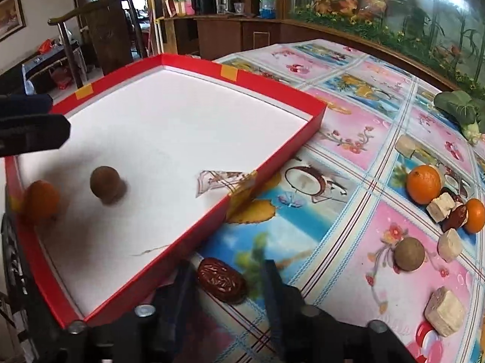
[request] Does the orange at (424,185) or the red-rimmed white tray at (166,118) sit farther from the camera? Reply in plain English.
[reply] As for the orange at (424,185) and the red-rimmed white tray at (166,118), the farther away is the red-rimmed white tray.
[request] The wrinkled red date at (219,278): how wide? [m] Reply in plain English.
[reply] The real width of the wrinkled red date at (219,278) is roughly 0.017 m.
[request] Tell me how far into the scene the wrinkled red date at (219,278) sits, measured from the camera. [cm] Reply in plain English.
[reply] The estimated depth of the wrinkled red date at (219,278) from the camera is 11.1 cm.
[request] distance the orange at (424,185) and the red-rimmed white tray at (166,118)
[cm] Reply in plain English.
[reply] The segment joining the orange at (424,185) and the red-rimmed white tray at (166,118) has a length of 24.0 cm.
